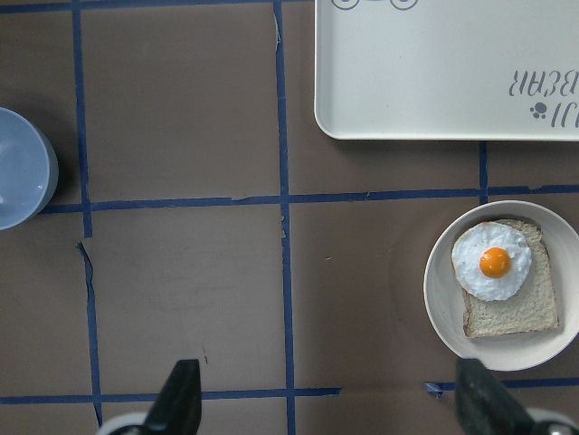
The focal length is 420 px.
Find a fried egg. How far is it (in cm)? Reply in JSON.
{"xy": [491, 254], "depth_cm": 47.7}
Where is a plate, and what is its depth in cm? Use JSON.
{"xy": [519, 351], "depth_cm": 50.3}
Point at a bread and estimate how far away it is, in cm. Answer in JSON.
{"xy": [527, 312], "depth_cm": 49.5}
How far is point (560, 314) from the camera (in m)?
0.502
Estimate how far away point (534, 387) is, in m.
0.517
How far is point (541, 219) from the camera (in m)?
0.491
